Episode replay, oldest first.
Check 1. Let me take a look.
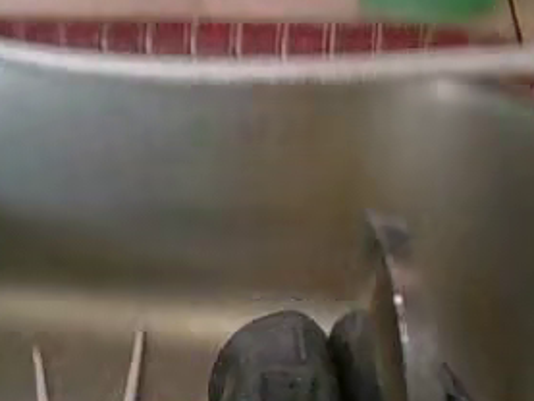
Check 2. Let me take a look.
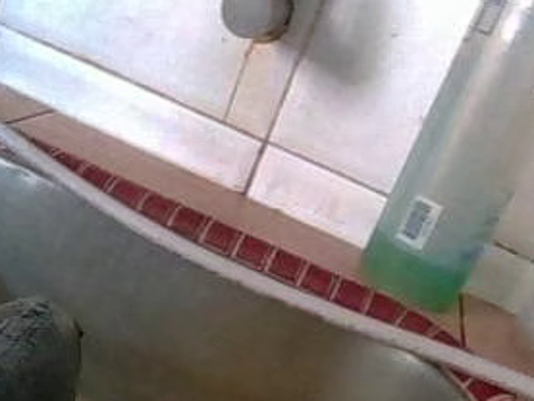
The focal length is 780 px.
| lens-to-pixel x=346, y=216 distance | 19.7 in |
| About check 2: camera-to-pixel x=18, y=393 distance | 3.0 in |
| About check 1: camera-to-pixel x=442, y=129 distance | 12.2 in |
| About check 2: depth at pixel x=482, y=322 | 18.1 in |
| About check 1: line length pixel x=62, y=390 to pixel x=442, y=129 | 8.2 in |
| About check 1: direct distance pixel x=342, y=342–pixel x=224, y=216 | 10.7 in |
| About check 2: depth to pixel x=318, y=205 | 19.7 in |
